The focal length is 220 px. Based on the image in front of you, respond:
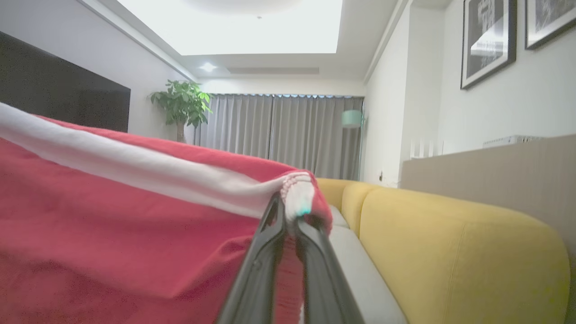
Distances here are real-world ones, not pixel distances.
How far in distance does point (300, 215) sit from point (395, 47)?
2596 millimetres

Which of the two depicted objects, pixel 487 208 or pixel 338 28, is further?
pixel 338 28

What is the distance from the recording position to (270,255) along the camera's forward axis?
0.235 ft

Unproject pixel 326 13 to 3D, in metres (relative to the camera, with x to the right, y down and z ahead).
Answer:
(0.392, -1.717, 2.239)

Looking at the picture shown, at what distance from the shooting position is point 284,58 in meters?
3.197

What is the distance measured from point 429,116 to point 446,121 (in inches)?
5.59

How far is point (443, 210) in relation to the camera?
0.641 m

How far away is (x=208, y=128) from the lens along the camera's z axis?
4.044 m

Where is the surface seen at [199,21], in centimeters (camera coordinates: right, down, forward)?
(-102.2, -183.0, 249.9)

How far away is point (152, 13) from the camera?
238.8 cm

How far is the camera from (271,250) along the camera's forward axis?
7.3 centimetres

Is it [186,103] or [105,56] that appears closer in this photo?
[105,56]

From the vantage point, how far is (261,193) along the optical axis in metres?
0.100

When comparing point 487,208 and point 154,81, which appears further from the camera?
point 154,81

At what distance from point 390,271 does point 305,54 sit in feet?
9.906

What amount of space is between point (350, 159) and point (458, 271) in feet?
10.793

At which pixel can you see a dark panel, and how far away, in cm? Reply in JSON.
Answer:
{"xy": [58, 94], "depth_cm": 181.4}

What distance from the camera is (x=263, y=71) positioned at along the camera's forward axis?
12.048 ft
